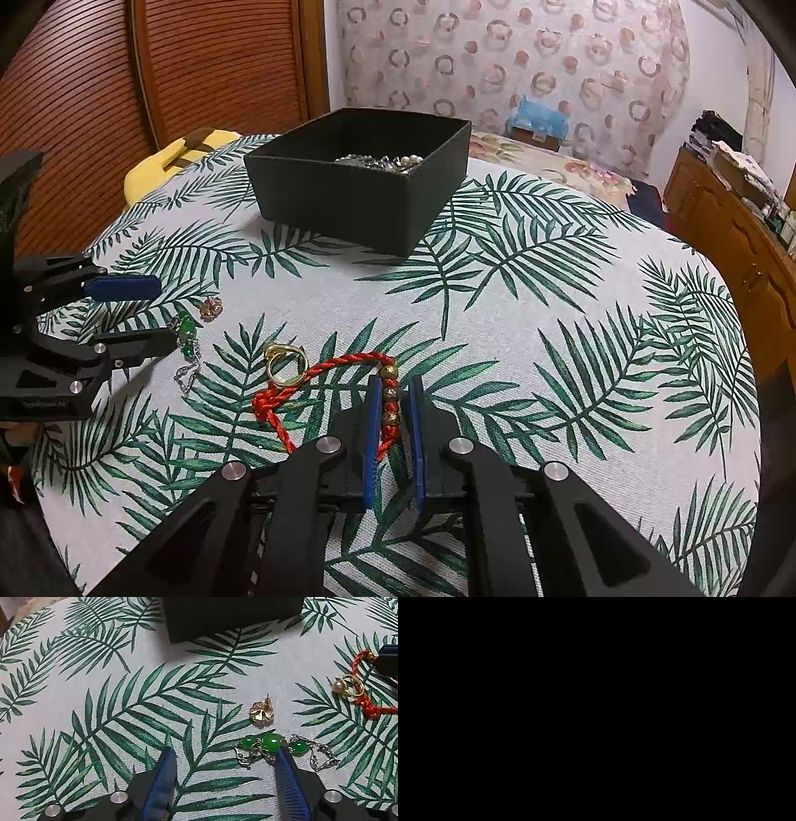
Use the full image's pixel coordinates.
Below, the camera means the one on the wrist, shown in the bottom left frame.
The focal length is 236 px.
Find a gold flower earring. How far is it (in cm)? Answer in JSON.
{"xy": [260, 713], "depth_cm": 14.2}
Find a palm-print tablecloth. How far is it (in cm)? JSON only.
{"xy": [81, 677], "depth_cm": 16.8}
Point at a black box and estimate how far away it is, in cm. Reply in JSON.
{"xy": [230, 600], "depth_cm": 17.3}
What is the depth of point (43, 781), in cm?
11.1
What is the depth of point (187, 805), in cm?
11.1
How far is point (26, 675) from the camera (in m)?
0.172
